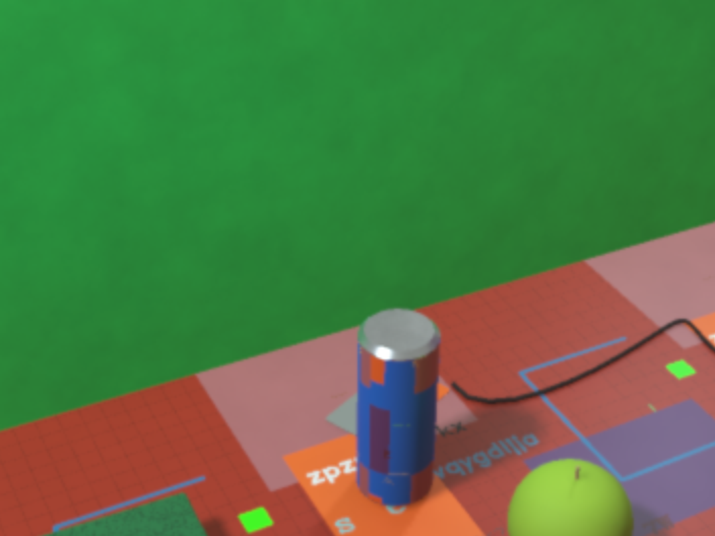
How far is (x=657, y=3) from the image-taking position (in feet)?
4.89

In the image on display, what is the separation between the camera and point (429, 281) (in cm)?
155.7

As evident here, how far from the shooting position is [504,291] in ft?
3.57

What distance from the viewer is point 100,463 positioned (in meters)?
0.91

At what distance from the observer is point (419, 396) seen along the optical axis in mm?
819

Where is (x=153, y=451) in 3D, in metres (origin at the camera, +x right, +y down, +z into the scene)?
(-0.143, 0.130, 0.921)

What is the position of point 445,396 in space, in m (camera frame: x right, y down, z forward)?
(0.067, 0.098, 0.970)

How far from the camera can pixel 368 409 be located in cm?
83.0

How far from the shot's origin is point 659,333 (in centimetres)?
103.4

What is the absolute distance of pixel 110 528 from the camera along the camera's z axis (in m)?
0.81

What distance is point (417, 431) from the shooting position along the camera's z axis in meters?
0.83
